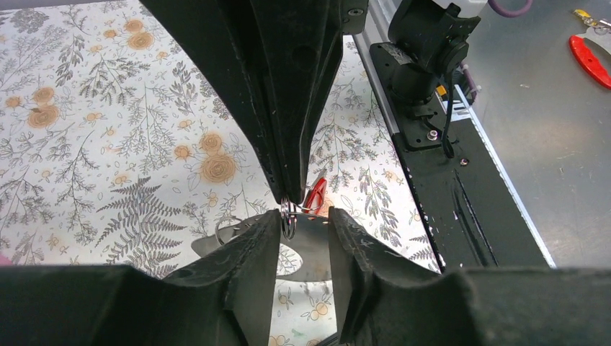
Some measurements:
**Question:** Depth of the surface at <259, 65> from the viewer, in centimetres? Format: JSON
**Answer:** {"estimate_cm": 9.6}

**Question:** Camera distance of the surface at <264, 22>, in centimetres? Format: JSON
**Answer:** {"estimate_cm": 8.0}

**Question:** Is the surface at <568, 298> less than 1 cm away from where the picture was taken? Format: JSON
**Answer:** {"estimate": false}

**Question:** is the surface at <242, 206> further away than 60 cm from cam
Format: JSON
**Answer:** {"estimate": false}

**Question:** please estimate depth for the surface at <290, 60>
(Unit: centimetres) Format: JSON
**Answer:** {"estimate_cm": 9.0}

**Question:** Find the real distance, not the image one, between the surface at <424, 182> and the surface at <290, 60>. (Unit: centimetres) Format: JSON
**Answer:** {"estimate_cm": 34.3}

